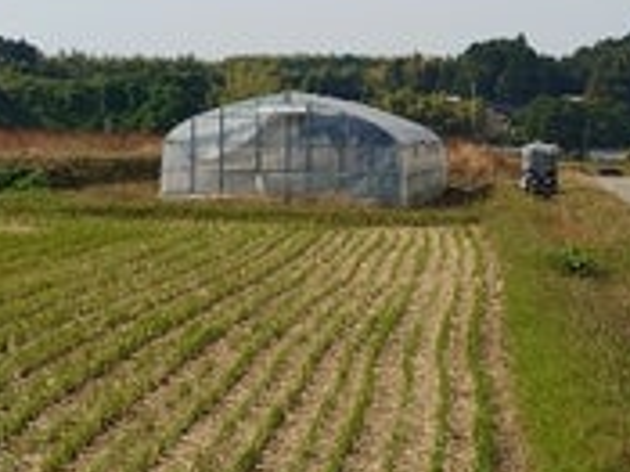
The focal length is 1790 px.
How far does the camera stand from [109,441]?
35.8ft

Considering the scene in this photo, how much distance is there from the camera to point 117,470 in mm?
9849

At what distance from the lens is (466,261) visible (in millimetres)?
25601

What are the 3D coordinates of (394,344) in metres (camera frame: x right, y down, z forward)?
(0.70, 0.94, 15.77)

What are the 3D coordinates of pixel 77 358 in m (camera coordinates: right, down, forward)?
(-1.90, 0.98, 14.53)

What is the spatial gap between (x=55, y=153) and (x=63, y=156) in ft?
7.23

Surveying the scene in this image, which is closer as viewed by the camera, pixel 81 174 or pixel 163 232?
pixel 163 232

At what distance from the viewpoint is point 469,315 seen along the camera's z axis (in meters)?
18.2

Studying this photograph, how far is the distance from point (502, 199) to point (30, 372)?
2766cm

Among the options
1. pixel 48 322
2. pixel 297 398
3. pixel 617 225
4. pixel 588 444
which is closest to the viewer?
pixel 588 444

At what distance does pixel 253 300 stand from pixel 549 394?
8.01m

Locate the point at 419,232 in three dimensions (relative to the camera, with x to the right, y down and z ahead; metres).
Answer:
(1.93, -0.07, 33.02)

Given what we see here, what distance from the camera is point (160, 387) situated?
43.2ft

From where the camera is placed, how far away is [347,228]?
3360cm

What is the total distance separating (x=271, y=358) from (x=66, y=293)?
5318 mm

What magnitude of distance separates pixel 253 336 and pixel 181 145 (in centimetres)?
2524

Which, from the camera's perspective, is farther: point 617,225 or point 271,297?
point 617,225

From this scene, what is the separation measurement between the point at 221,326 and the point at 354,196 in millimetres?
23116

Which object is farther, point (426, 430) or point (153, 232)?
point (153, 232)

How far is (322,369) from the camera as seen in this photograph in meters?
14.1

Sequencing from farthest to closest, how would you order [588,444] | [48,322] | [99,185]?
[99,185]
[48,322]
[588,444]

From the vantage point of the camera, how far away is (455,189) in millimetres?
49451

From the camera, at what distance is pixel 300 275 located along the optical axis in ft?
74.6
